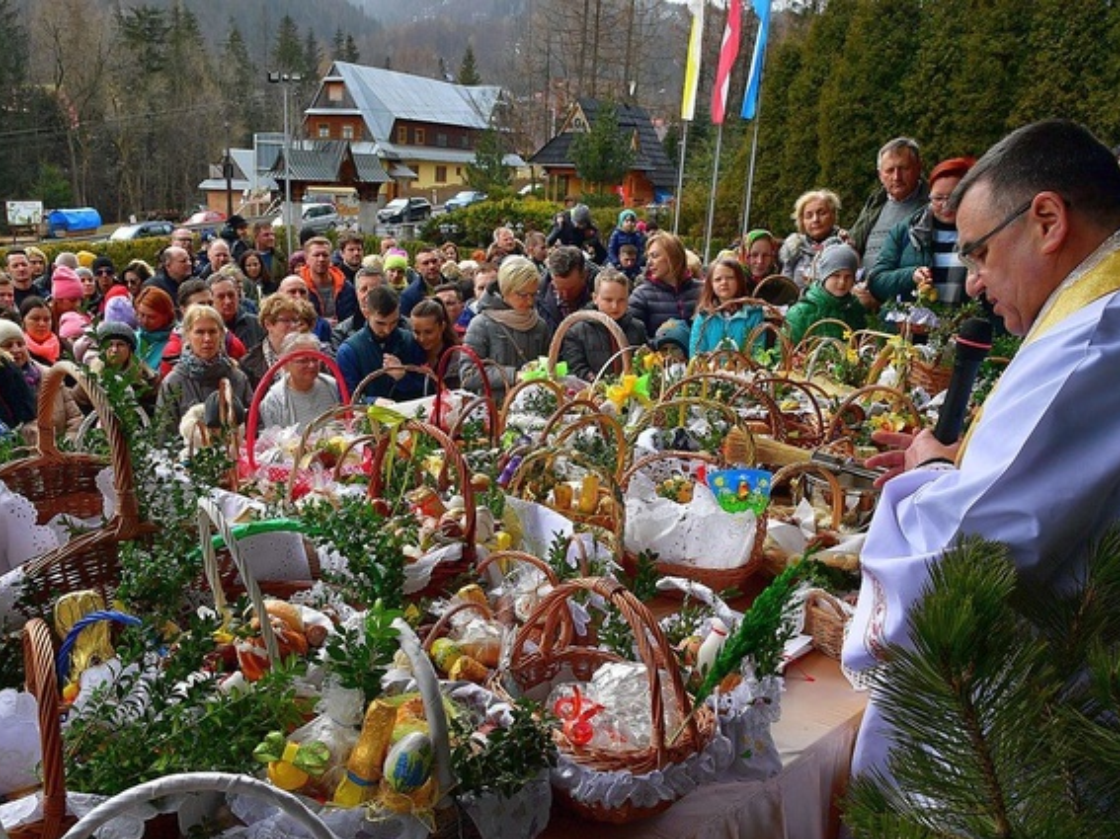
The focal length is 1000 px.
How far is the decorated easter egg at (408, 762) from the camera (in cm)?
157.1
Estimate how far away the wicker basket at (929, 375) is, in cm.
467.2
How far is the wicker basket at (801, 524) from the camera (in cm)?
303.1
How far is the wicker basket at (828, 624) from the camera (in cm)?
270.7
